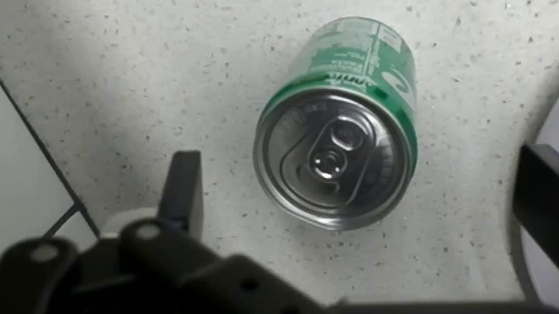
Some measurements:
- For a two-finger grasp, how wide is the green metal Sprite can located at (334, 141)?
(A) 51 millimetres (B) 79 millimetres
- (A)
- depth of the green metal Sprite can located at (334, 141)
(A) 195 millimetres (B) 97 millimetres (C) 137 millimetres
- (A)
